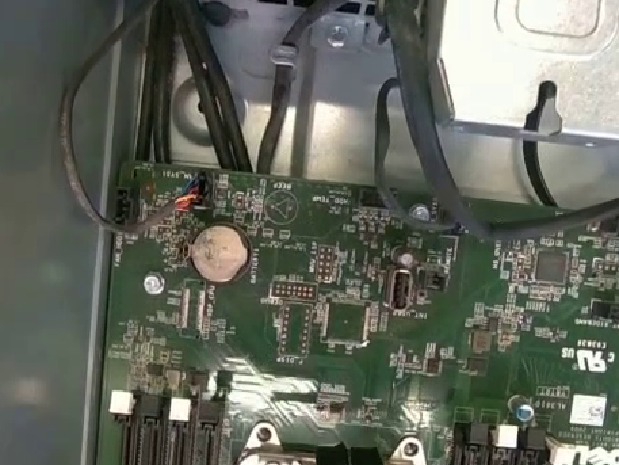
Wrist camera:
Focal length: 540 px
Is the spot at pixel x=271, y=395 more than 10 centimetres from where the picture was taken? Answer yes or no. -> yes
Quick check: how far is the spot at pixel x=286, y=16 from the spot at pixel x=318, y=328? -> 12.1 centimetres
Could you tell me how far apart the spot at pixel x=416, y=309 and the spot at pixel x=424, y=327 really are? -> 0.7 centimetres
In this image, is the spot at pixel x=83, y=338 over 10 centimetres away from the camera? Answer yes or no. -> yes
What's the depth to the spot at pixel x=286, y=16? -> 21.3 centimetres
